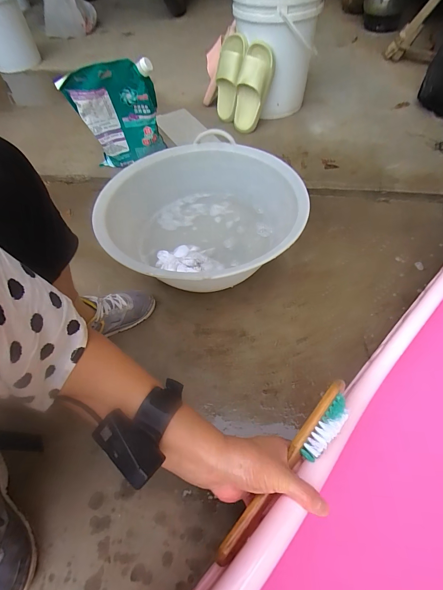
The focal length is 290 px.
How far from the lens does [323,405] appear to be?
1.181 feet

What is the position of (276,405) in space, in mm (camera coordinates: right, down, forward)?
(115, 230, 603)

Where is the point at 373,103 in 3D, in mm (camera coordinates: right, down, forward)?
(655, -823, 1281)

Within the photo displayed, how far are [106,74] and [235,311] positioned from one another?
74.4cm

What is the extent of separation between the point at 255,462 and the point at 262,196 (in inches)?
30.77

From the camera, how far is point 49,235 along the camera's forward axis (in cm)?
40.1

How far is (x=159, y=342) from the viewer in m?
0.71

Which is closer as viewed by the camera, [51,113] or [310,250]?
[310,250]

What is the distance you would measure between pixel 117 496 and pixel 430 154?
4.377 feet

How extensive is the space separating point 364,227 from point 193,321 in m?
0.59

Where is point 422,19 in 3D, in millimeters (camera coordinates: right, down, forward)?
(944, -1292, 1402)

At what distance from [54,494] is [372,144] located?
4.526 feet

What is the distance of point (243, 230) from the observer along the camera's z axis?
0.87 m

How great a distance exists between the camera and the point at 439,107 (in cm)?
115.3

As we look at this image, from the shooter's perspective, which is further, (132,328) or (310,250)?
(310,250)

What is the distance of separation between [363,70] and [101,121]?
1376mm

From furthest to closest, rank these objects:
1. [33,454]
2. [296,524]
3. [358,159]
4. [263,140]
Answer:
[263,140]
[358,159]
[33,454]
[296,524]

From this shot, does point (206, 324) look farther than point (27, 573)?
Yes

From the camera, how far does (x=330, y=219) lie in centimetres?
92.9

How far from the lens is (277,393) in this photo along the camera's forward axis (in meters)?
0.62

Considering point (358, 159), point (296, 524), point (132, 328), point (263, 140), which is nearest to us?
point (296, 524)

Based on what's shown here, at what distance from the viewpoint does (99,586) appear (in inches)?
17.96

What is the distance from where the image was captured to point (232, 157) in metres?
0.93
